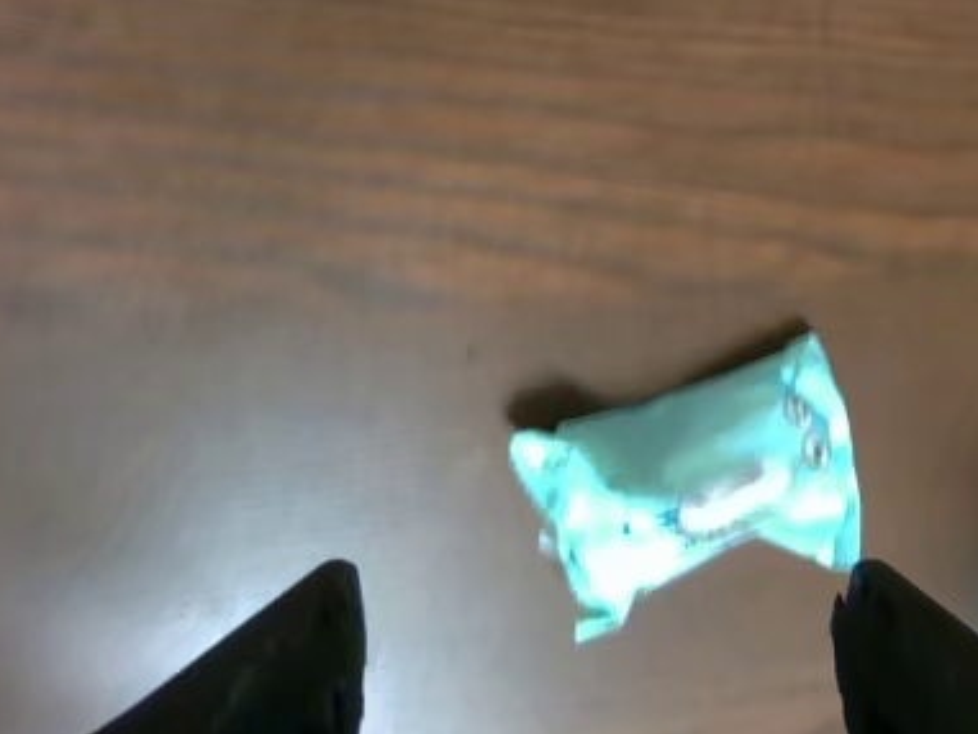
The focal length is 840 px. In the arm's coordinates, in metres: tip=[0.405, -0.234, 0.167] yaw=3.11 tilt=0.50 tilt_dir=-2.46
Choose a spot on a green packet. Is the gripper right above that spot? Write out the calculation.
Green packet: at (696, 470)
Spot straight below the gripper: (373, 350)
Offset right in the image ≈ 0.097 m
Offset up in the image ≈ -0.041 m
Image right, in the arm's axes = (cos(yaw), sin(yaw)) = (cos(3.11), sin(3.11)) = (-1.000, 0.032)
Image up, in the arm's axes = (-sin(yaw), cos(yaw)) = (-0.032, -1.000)
Move = offset right × image right + offset up × image up = 0.097 × (-1.000, 0.032) + (-0.041) × (-0.032, -1.000) = (-0.096, 0.044) m
Goal = tip + move = (0.405, -0.234) + (-0.096, 0.044) = (0.309, -0.190) m
Distance to move = √((-0.096)² + 0.044²) = 0.106 m
Lined up (within 0.02 m)? 0.106 ≥ 0.02, so no
